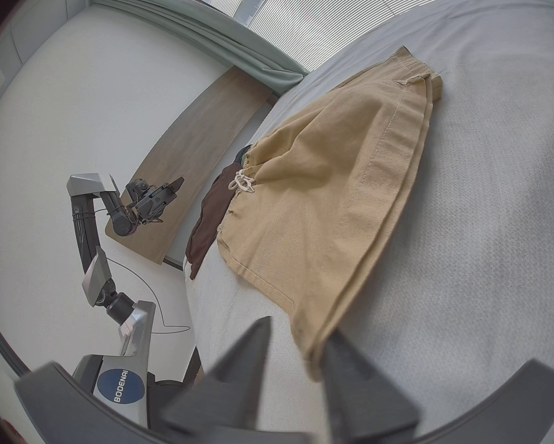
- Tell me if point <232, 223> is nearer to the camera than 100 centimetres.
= Yes
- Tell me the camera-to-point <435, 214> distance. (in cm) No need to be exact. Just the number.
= 8
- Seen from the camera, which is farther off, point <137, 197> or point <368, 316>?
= point <137, 197>
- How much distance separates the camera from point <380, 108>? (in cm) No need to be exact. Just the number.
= 9
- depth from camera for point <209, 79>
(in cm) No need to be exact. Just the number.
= 104
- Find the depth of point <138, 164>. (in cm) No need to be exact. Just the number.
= 86
